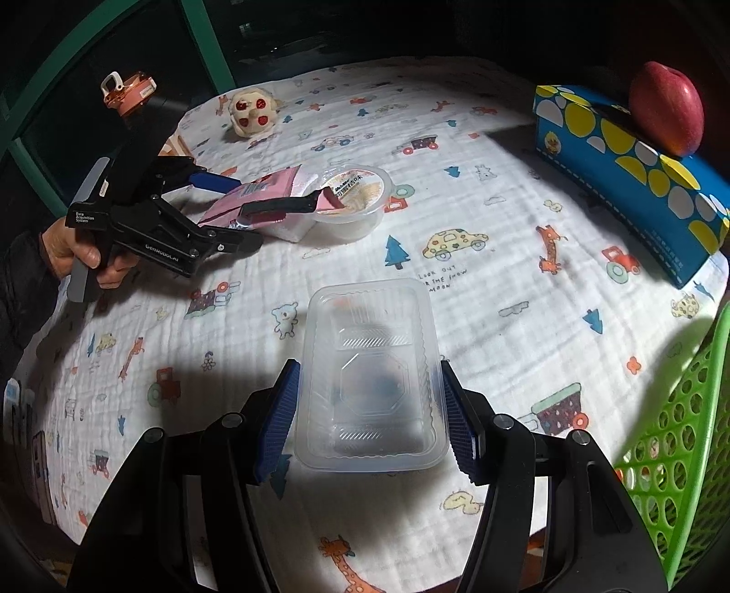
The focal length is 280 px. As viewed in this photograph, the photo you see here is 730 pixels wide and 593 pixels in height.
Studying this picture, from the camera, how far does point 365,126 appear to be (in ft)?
1.067

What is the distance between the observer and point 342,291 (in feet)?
0.460

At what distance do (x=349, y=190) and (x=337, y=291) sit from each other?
100 mm

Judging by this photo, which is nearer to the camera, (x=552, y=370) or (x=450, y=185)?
(x=552, y=370)

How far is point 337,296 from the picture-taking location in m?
0.140

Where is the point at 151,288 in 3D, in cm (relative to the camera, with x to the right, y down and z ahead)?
(-23.1, -0.6, 23.6)

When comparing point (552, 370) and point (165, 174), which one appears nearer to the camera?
point (552, 370)

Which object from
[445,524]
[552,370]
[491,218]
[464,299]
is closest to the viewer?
[445,524]

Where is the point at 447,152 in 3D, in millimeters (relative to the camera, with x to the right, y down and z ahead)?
(84, -150, 262)

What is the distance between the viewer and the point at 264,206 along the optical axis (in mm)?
188

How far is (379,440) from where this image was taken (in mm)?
114

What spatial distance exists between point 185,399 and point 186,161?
0.748 feet

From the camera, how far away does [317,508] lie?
0.379ft

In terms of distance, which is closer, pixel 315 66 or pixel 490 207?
pixel 490 207

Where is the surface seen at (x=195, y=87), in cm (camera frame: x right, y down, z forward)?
(-37.5, -45.4, 40.1)

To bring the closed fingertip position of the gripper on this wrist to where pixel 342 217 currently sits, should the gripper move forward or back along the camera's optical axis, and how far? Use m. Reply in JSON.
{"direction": "forward", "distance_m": 0.055}

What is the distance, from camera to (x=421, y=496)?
4.42 inches

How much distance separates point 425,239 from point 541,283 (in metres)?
0.091

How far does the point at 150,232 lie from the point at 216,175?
125 mm

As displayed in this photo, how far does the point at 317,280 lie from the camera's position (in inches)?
7.88

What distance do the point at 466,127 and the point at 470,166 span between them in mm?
95

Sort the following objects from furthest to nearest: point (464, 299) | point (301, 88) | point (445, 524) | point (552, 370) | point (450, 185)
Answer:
1. point (301, 88)
2. point (450, 185)
3. point (464, 299)
4. point (552, 370)
5. point (445, 524)

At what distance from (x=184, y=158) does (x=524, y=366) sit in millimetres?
346

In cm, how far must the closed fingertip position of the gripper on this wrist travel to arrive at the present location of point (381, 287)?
4.1

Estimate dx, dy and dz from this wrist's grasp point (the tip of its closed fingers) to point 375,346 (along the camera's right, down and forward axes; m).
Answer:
(0.003, -0.011, 0.005)

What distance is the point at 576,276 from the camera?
16.0 cm

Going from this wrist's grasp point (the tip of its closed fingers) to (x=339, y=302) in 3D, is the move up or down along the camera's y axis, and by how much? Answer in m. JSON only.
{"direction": "up", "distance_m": 0.032}
